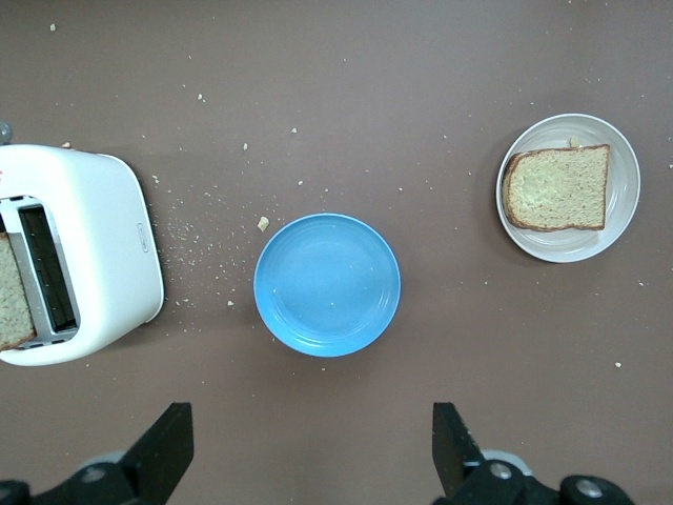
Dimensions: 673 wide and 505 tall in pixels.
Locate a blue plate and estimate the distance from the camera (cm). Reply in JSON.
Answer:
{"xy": [326, 284], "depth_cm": 57.0}

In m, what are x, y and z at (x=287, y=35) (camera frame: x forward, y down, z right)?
(0.529, -0.290, -0.069)

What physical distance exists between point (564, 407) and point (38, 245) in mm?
713

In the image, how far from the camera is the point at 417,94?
0.544 meters

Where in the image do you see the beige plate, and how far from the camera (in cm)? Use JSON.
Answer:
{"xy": [627, 211], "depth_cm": 55.1}

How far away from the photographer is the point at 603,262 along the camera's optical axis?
22.90 inches

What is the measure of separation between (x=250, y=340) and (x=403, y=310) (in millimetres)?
222

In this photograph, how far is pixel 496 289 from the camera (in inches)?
22.94

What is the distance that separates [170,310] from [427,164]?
41.2 centimetres

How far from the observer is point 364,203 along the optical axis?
1.843 feet

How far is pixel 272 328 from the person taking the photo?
0.558 metres

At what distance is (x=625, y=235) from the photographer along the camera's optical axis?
22.71 inches

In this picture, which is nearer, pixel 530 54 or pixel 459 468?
pixel 459 468

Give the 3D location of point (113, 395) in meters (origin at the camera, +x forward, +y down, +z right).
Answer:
(0.586, 0.200, -0.329)

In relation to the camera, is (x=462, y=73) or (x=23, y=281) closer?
(x=23, y=281)

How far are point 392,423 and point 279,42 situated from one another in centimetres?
55.7

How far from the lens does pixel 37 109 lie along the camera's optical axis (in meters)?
0.531

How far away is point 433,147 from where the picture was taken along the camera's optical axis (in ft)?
1.818

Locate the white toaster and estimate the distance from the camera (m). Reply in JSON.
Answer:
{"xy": [105, 241], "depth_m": 0.429}

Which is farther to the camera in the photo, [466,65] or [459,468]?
[466,65]
